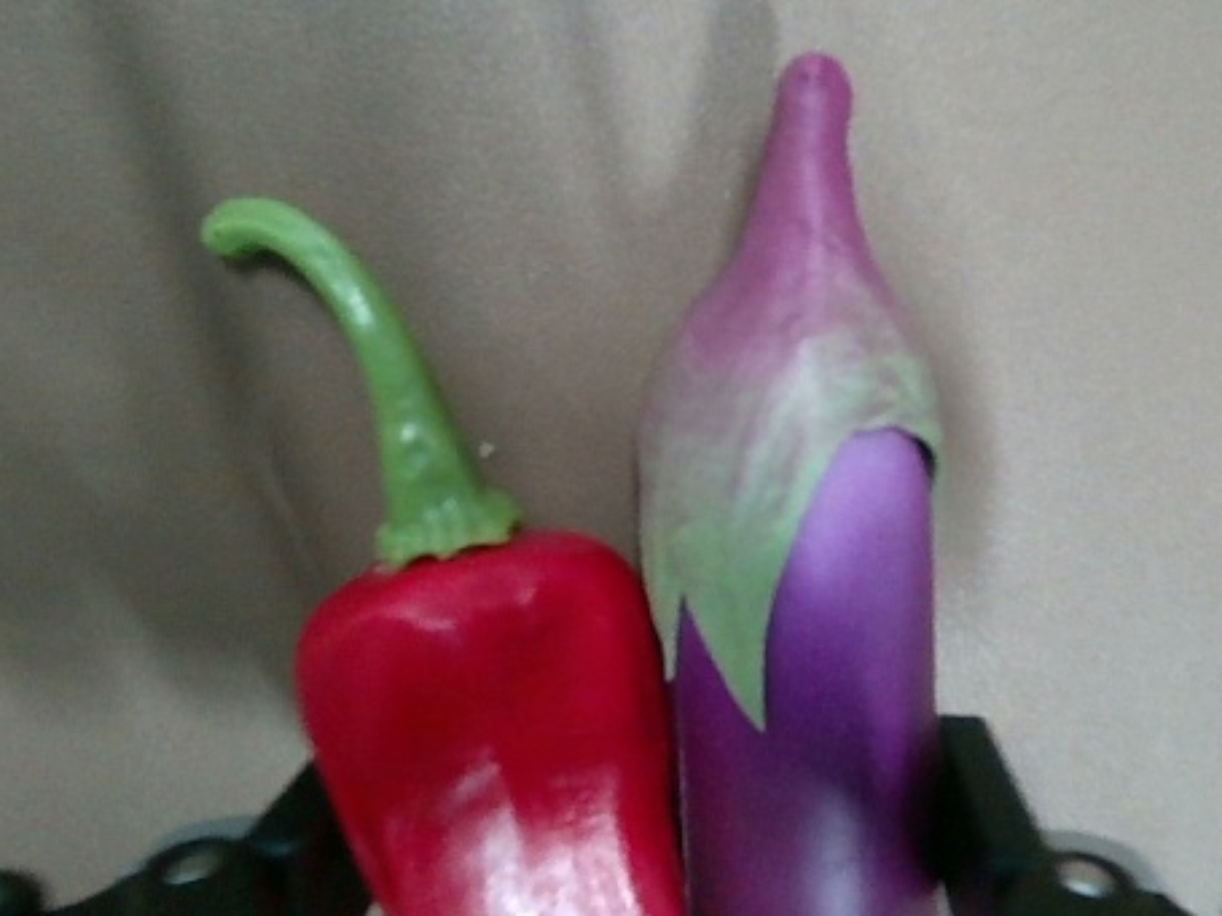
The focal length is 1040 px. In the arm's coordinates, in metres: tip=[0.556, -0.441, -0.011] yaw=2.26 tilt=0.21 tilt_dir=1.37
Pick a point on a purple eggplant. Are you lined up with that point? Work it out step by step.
Purple eggplant: pixel (788, 428)
Going straight down, the gripper lands at: (668, 794)
Offset right in the image ≈ 0.012 m
Offset up in the image ≈ 0.070 m
Image right, in the arm's axes = (cos(yaw), sin(yaw)) = (cos(2.26), sin(2.26)) = (-0.636, 0.772)
Image up, in the arm's axes = (-sin(yaw), cos(yaw)) = (-0.772, -0.636)
Move = offset right × image right + offset up × image up = 0.012 × (-0.636, 0.772) + 0.070 × (-0.772, -0.636) = (-0.062, -0.035) m
New position = tip + move = (0.556, -0.441) + (-0.062, -0.035) = (0.494, -0.476) m
Distance to move = √((-0.062)² + (-0.035)²) = 0.071 m
Lined up (within 0.02 m)? 0.071 ≥ 0.02, so no
